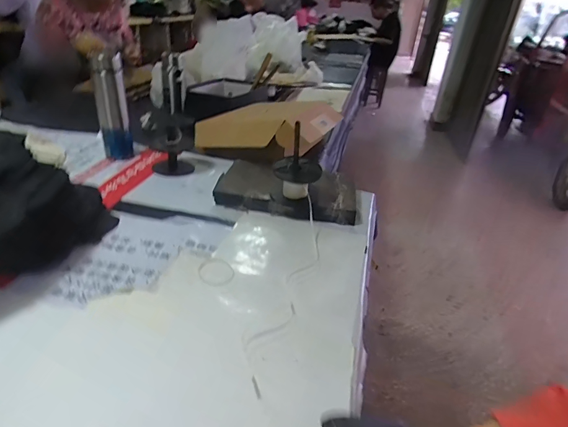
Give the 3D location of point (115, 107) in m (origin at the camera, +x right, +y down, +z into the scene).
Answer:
(-0.389, -0.246, 0.887)

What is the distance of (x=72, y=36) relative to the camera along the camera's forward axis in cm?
164.8

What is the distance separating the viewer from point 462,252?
226.8cm

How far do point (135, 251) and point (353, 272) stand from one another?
372 mm

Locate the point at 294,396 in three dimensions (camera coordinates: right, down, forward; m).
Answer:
(0.011, 0.205, 0.431)

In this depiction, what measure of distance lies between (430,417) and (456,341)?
447 millimetres

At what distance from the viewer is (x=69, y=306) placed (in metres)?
0.517

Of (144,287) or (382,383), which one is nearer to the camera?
(144,287)

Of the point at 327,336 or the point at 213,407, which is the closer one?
the point at 213,407

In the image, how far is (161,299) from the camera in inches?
21.35

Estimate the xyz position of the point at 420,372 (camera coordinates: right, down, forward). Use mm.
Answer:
(544, 631, 1526)

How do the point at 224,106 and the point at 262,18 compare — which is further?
the point at 262,18

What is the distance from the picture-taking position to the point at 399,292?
75.80 inches

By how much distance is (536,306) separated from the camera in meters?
1.917

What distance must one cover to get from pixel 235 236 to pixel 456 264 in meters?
1.853

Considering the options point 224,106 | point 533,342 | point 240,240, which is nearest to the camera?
point 240,240

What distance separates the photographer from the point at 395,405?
4.503ft

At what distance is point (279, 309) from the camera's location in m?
0.553

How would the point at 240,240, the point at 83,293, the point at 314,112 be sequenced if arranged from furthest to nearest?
the point at 314,112 → the point at 240,240 → the point at 83,293

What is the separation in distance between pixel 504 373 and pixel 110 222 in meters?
1.585

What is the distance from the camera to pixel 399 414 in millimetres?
1342

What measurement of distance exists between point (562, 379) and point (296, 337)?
1.559m

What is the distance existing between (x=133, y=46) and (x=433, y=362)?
1.908 metres
